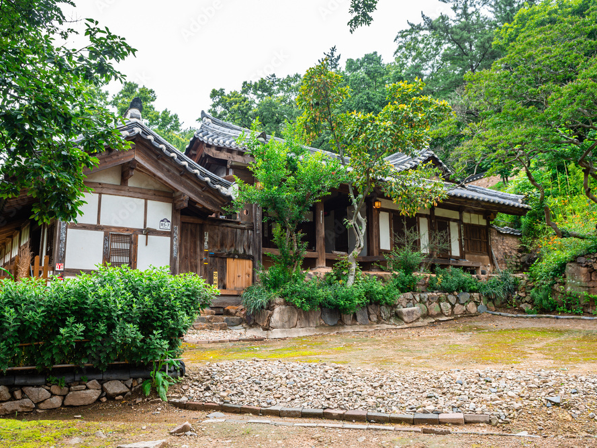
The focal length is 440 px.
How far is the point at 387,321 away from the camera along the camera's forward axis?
1401 cm

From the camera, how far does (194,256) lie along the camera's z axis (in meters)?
13.7

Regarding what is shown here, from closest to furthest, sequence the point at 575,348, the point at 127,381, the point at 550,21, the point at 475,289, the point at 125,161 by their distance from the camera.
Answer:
the point at 127,381 < the point at 575,348 < the point at 125,161 < the point at 475,289 < the point at 550,21

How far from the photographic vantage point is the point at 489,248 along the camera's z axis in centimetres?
2054

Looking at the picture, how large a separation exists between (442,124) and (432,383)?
11.2 meters

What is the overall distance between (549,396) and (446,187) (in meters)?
13.3

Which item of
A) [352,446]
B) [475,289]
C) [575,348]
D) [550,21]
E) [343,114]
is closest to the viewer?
[352,446]

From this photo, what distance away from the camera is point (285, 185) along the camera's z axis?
1281 centimetres

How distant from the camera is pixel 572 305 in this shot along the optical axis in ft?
49.5

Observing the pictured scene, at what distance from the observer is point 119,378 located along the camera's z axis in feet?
19.3

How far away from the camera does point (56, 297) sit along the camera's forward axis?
544 cm

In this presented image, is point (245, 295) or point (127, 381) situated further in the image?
point (245, 295)

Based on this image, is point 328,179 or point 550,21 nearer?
point 328,179

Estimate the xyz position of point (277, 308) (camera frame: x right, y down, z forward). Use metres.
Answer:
(-0.60, 2.36, 12.30)

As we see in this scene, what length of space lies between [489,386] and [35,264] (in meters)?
11.4

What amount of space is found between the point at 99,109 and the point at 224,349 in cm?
594

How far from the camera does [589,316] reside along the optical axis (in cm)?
1403

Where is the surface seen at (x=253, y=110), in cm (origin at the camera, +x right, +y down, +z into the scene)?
(-321, -808, 3135)

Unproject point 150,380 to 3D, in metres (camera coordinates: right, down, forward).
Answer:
(-2.03, 2.15, 6.02)

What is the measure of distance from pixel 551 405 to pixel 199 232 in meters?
10.8

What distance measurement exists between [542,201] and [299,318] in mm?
9497

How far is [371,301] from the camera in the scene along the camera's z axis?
13926 millimetres

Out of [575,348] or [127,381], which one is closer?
[127,381]
